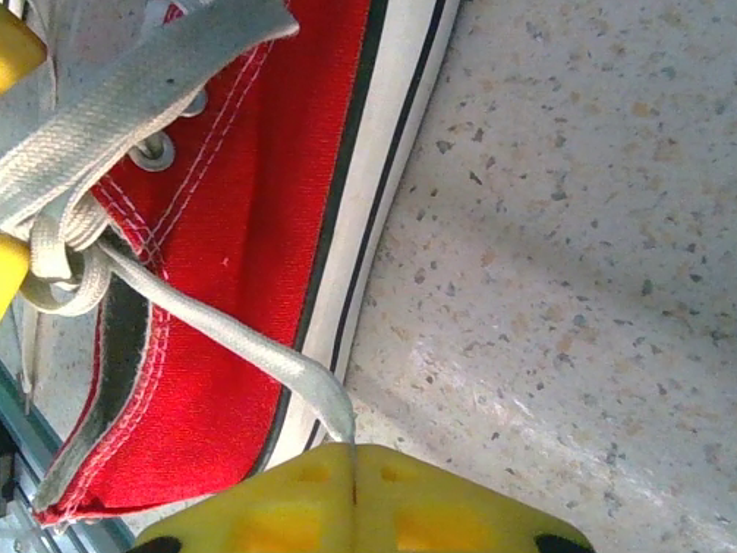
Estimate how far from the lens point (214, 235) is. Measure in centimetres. Roughly 13.2 cm.
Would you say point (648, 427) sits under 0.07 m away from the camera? No
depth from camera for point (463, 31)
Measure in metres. Approximately 0.135 m.
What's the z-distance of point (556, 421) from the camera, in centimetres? Estimated at 13.4 cm.
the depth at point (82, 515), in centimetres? Estimated at 15.1 cm.
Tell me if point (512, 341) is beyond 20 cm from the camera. No
